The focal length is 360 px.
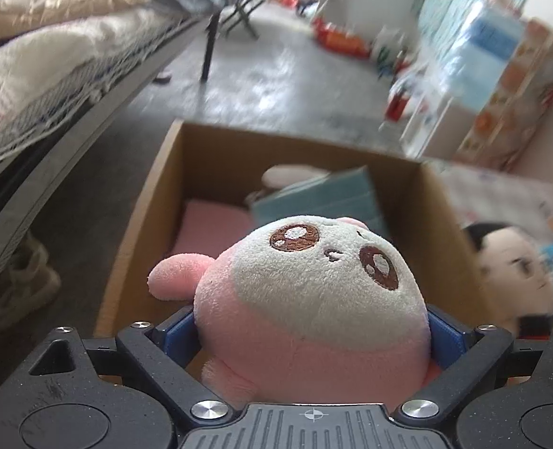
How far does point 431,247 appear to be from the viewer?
323 millimetres

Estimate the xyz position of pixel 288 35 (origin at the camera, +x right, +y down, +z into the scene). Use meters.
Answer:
(0.055, -1.308, 2.227)

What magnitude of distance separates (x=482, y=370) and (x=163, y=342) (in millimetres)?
80

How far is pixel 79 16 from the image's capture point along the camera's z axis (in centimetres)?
44.0

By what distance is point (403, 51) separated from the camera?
2124mm

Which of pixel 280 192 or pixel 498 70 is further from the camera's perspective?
pixel 498 70

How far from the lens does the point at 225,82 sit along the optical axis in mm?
1516

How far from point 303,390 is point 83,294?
2.542ft

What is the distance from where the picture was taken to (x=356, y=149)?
1.178ft

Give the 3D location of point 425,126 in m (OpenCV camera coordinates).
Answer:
(0.569, -0.383, 1.261)

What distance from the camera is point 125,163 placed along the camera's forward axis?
40.25 inches

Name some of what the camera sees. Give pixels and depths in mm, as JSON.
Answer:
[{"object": "pink plush", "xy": [309, 304], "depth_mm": 90}]

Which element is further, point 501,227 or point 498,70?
point 498,70

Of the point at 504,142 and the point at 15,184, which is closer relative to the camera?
the point at 15,184

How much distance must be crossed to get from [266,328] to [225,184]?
1.011 ft

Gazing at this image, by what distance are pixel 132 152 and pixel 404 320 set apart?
1.128 metres

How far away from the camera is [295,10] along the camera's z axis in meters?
2.824

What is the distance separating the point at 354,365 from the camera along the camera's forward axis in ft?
0.283
